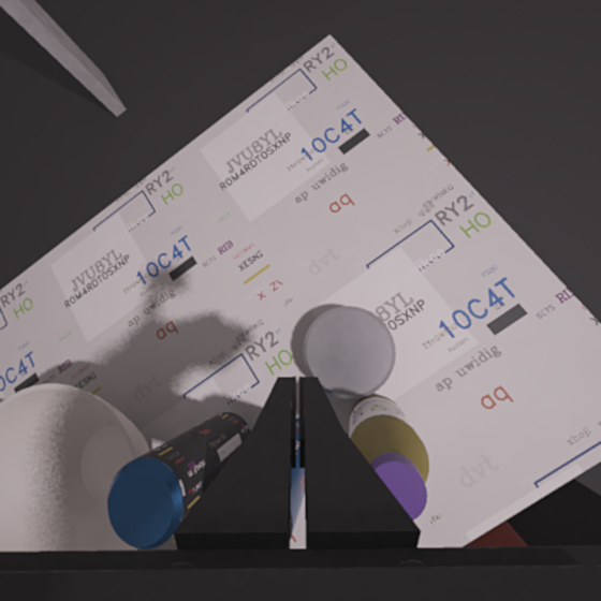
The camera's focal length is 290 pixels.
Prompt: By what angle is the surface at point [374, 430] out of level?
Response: ~64°

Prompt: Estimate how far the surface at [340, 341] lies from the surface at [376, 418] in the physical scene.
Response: ~80 millimeters

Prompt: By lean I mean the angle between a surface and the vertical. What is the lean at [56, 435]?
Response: ~36°

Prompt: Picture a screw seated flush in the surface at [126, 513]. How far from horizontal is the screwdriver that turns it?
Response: ~90°

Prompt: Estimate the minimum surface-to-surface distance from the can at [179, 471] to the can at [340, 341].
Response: ~88 millimeters

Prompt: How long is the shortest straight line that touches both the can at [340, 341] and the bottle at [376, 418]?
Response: ~5 millimeters

